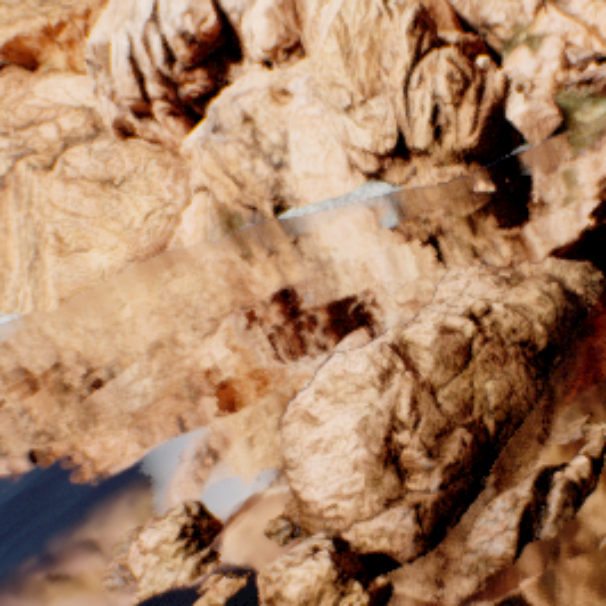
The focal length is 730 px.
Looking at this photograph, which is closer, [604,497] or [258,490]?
[604,497]

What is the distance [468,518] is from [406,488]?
1.09m

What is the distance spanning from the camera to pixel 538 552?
9577mm

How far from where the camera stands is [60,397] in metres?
27.5

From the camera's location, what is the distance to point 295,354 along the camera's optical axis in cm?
2092

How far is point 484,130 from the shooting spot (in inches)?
1152

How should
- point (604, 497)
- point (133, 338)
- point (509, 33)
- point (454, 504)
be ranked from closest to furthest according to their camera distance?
point (604, 497) < point (454, 504) < point (133, 338) < point (509, 33)

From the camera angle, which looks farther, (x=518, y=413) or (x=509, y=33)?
(x=509, y=33)

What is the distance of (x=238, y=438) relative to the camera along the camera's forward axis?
692 inches

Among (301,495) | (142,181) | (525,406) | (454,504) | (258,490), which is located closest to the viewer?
(454,504)

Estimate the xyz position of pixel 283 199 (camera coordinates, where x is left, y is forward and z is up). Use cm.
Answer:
(79, 3954, 525)

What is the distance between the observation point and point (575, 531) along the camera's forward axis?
959 cm

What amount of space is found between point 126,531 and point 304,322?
9.18 meters

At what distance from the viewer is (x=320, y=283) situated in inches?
1023

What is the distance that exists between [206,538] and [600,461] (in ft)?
24.4

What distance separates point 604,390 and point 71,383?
21320 mm

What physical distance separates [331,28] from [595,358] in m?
21.8

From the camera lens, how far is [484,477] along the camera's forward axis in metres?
11.5

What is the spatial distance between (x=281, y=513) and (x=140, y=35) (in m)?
38.4

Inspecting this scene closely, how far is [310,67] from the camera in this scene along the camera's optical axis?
33.3m

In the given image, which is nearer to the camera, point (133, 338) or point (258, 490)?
point (258, 490)

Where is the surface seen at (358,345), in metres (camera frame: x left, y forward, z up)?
(-1.55, 19.35, -1.18)

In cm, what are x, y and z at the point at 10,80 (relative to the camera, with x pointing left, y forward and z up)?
(1990, 5632, 1508)
